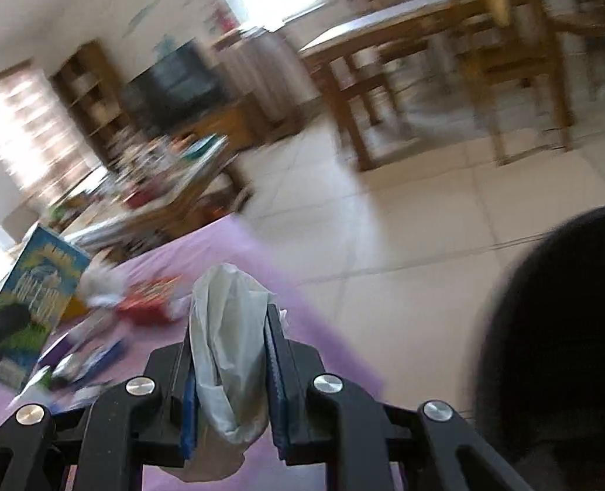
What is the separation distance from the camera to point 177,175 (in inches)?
78.97

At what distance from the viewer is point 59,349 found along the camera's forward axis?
1.344 feet

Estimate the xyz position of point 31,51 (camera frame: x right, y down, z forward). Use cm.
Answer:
(-329.6, -250.2, 309.6)

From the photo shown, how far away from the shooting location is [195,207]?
78.79 inches

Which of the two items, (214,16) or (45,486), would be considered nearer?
(45,486)

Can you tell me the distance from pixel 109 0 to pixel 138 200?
9.583ft

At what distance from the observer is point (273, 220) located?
82.00 inches

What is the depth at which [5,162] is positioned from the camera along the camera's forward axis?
2.763 meters

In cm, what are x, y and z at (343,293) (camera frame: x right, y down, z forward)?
(15.8, 18.3, 137.1)

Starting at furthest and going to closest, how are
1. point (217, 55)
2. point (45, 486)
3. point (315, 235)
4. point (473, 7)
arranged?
point (217, 55), point (315, 235), point (473, 7), point (45, 486)

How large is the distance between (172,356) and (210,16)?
3757mm

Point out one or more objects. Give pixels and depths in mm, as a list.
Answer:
- crumpled white plastic wrapper (224, 359): 92 mm

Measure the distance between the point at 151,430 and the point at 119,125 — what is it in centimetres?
446.1

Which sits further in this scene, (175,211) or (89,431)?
(175,211)

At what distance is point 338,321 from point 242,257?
917 mm

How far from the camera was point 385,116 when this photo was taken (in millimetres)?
2570

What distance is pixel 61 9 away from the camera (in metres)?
2.927

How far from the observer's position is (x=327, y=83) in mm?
1817
